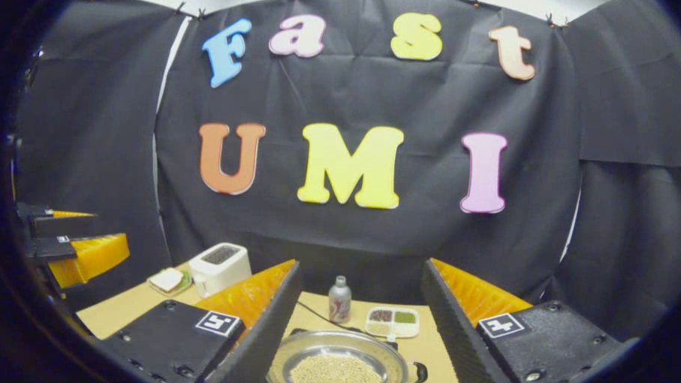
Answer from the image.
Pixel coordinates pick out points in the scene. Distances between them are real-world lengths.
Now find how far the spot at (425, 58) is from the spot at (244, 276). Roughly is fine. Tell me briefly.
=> Estimated: 1124 mm.
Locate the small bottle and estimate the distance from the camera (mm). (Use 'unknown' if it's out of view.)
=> (339, 300), 607 mm
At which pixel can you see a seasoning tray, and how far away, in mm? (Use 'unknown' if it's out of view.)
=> (392, 321), 624 mm
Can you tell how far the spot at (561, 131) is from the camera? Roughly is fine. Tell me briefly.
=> Looks like 590 mm.
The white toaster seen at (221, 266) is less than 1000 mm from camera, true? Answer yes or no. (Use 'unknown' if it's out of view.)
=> yes
